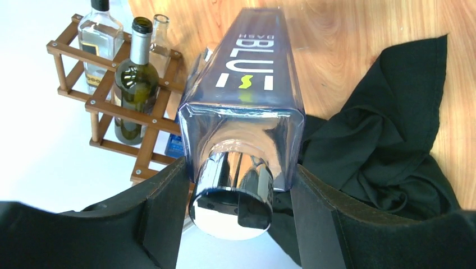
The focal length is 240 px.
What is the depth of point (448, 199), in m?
0.269
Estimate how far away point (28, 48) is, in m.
0.540
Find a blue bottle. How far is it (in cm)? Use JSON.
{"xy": [242, 114], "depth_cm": 11.2}
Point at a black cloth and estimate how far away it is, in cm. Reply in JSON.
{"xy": [366, 148], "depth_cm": 27.9}
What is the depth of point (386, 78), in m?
0.290
